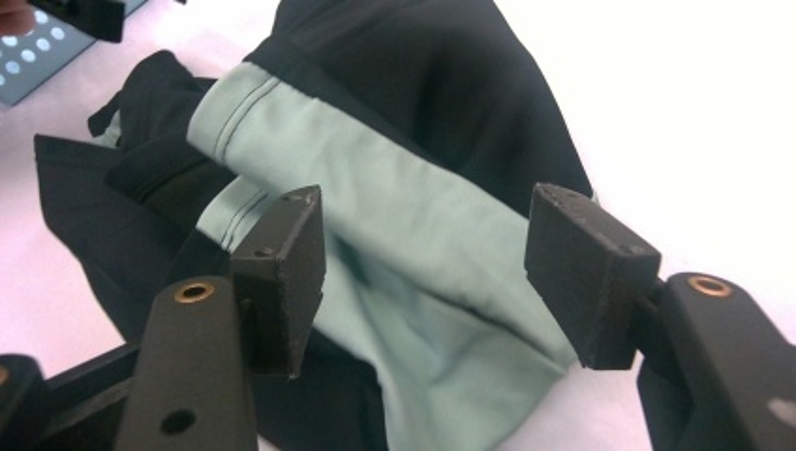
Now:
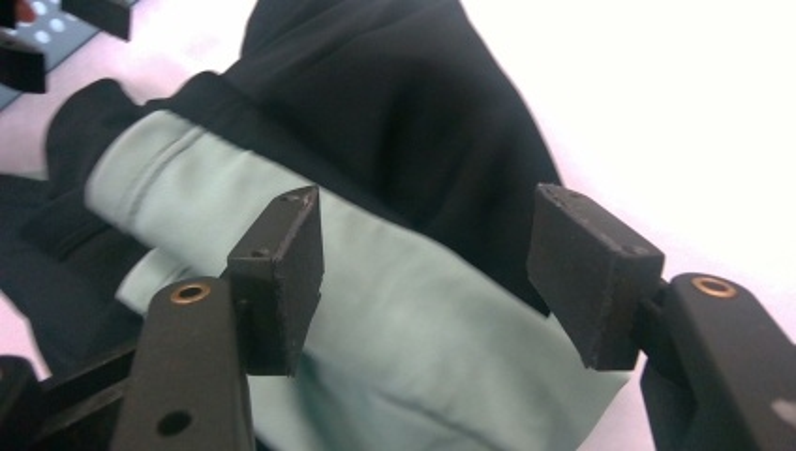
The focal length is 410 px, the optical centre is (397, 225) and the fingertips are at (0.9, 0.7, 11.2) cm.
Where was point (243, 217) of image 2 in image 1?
[317, 148]
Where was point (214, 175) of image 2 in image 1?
[292, 116]
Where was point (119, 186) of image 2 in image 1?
[216, 121]
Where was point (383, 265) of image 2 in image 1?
[429, 195]
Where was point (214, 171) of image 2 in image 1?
[291, 113]
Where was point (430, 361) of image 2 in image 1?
[472, 268]
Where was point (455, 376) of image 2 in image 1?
[491, 280]
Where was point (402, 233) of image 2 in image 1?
[441, 172]
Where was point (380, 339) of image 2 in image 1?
[430, 250]
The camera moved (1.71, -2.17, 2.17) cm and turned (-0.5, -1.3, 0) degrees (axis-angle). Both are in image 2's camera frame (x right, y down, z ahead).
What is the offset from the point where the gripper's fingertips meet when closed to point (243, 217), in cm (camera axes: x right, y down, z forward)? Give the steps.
Same point in image 1: (317, 148)
Lens distortion: small
Corrected for the turn = (317, 148) rotated by (0.5, 1.3, 0) degrees = (326, 145)
Disparity in x = 326 - 243 = 83 px
Pixels from centre = 326 - 397 = -71 px
Depth = (focal length × move right - pixels from centre × move ahead) / disparity = (410 × 1.71 - (-71) × 2.17) / 83 = (701.1 - (-154.07)) / 83 = 855.17 / 83 = 10.3 cm
Right of the camera = (x - centre x) × depth / focal length = (243 - 397) × 10.3 / 410 = -3.9 cm
Down from the camera = (y - centre y) × depth / focal length = (217 - 225) × 10.3 / 410 = -0.2 cm
From the fingertips = (right, down, depth) - fingertips = (-3.9, -0.2, 10.3) - (0.9, 0.7, 11.2) = (-4.8, -0.9, -0.9) cm
Would closing now pinch that exact spot? maybe
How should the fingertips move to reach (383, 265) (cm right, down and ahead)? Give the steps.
Same point in image 1: (429, 195)
Lens distortion: small
Corrected for the turn = (429, 195) rotated by (0.5, 1.3, 0) degrees = (438, 191)
Disparity in y = 191 - 265 = -74 px
Pixels from centre = 191 - 225 = -34 px
Depth = (focal length × move down - pixels from centre × move ahead) / disparity = (410 × (-2.17) - (-34) × 2.17) / (-74) = (-889.7 - (-73.78)) / (-74) = -815.92 / (-74) = 11.0 cm
Right of the camera = (x - centre x) × depth / focal length = (383 - 397) × 11.0 / 410 = -0.4 cm
Down from the camera = (y - centre y) × depth / focal length = (265 - 225) × 11.0 / 410 = 1.1 cm
From the fingertips = (right, down, depth) - fingertips = (-0.4, 1.1, 11.0) - (0.9, 0.7, 11.2) = (-1.3, 0.4, -0.2) cm
Would closing now pinch that exact spot? yes
